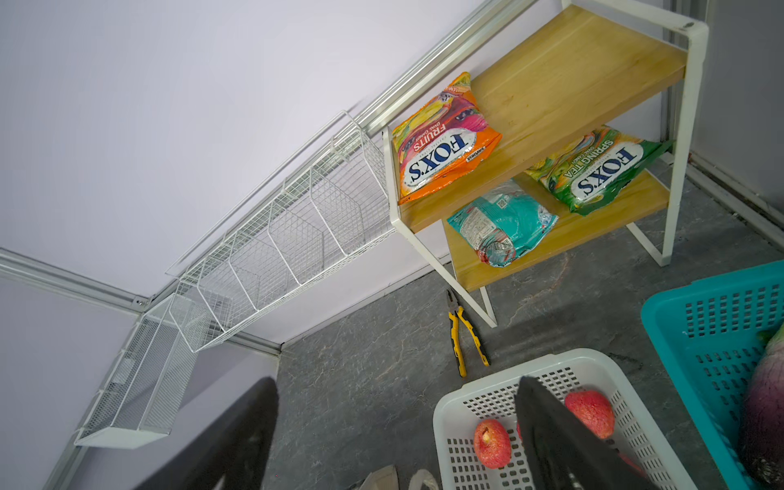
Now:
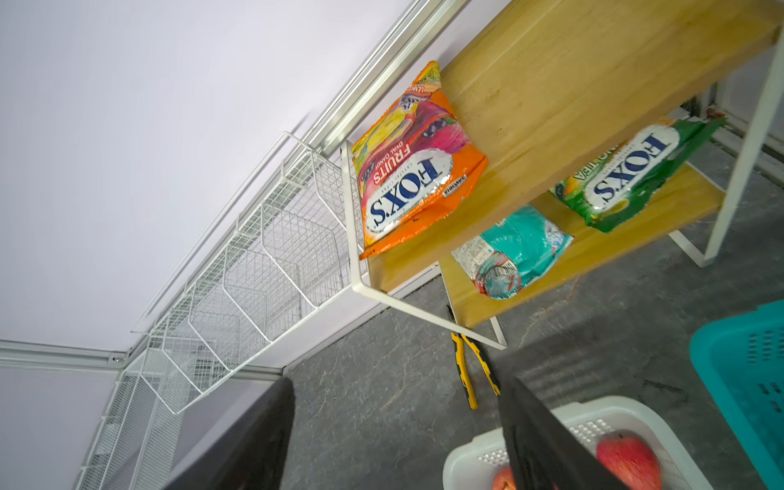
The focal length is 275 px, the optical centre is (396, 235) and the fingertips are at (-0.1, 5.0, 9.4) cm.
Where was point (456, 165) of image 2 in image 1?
[478, 139]
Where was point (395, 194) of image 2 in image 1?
[430, 159]
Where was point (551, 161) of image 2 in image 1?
[544, 140]
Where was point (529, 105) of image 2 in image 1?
[533, 106]
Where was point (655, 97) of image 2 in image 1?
[614, 102]
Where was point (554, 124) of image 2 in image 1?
[549, 118]
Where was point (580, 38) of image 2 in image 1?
[572, 66]
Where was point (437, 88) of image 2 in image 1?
[468, 90]
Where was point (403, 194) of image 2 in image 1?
[436, 158]
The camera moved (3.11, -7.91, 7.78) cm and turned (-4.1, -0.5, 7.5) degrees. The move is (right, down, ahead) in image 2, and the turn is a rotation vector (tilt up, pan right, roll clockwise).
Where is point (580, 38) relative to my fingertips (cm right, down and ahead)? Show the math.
Match in image 1: (572, 66)
Lens distortion: small, but non-square pixels can throw off triangulation
Depth: about 20.5 cm
Right of the camera: about 13.8 cm
Down from the camera: about -13.8 cm
From the fingertips = (right, down, depth) - fingertips = (13.8, -13.8, 20.5) - (-0.1, 5.0, 9.4) = (13.9, -18.8, 11.1) cm
Between the fingers? no
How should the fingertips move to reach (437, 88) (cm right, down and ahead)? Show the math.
Match in image 1: (468, 90)
Lens distortion: small, but non-square pixels can throw off triangulation
Depth: about 26.0 cm
Right of the camera: about 3.9 cm
Down from the camera: about -13.0 cm
From the fingertips = (right, down, depth) - fingertips = (3.9, -13.0, 26.0) - (-0.1, 5.0, 9.4) = (4.0, -18.0, 16.6) cm
Between the fingers? no
